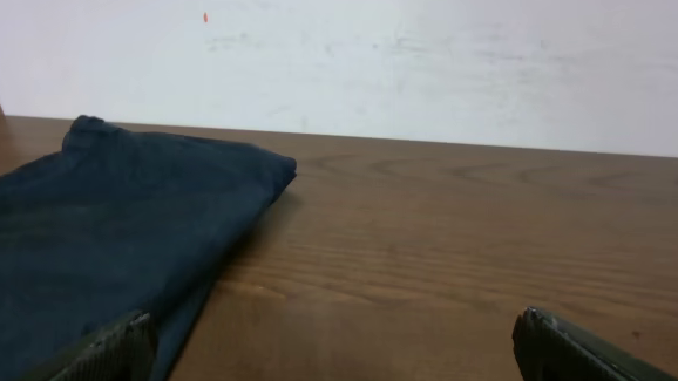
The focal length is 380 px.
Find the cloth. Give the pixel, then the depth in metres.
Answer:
(88,252), 0.240 metres

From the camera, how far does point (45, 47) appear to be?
1.879ft

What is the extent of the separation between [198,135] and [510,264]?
475 mm

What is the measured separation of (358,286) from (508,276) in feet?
0.476

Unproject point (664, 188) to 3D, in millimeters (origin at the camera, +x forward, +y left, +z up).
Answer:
(532, -458, 3)

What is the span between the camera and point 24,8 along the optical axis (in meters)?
0.548

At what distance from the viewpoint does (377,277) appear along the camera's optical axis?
34.5 centimetres

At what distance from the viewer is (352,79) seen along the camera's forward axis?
22.76 inches

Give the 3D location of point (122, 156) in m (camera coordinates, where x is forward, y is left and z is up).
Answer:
(0.365, 0.209, 0.033)

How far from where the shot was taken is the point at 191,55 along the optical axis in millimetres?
571

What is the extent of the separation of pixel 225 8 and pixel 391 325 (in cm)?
47.9

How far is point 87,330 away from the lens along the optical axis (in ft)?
0.656

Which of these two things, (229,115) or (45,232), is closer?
(45,232)

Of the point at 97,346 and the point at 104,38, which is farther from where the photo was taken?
the point at 104,38

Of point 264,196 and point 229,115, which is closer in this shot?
point 264,196

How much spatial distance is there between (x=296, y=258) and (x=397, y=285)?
9.7 cm

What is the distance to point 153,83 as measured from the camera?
1.950 ft

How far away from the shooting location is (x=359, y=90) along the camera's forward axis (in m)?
0.586
